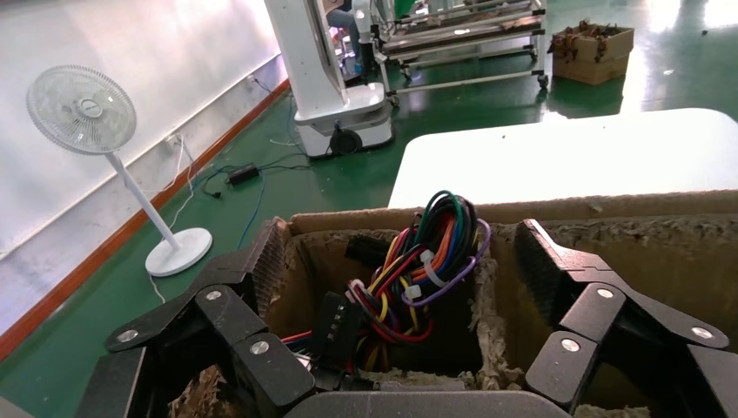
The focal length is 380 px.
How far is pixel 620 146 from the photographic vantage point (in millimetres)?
660

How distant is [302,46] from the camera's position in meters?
2.155

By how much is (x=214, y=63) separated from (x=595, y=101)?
293.3 cm

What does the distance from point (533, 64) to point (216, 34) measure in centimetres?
265.6

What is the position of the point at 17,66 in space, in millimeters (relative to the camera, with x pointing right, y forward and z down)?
(-1732, 1844, -717)

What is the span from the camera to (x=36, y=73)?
1.918 meters

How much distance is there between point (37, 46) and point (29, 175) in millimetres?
667

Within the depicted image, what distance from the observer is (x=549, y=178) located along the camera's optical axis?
24.87 inches

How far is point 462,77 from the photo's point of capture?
3154mm

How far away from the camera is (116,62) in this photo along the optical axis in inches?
91.68

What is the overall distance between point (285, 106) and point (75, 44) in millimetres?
1812

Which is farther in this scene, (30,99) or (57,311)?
(57,311)

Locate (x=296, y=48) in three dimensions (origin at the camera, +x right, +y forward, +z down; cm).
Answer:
(-43.3, 216.6, -94.4)

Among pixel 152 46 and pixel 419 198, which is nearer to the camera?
pixel 419 198

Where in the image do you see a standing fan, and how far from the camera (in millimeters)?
(83, 110), 1490 millimeters

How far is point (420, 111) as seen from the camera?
2.808 meters

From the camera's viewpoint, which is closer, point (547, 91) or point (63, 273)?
point (63, 273)

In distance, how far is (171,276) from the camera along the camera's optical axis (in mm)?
1942
